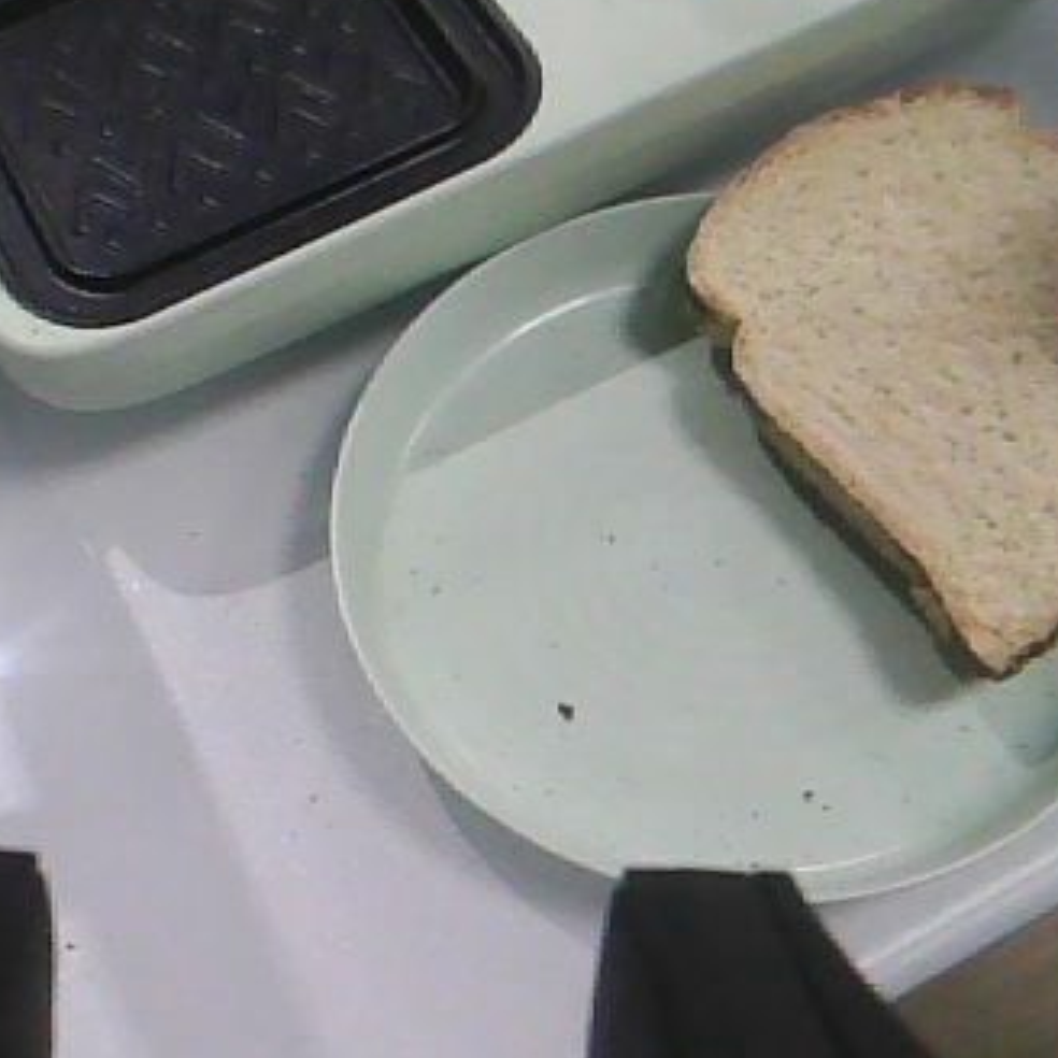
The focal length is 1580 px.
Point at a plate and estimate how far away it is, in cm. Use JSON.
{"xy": [608, 624], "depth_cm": 38.0}
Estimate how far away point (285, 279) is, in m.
0.37
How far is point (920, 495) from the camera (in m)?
0.36
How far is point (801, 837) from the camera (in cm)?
35.1
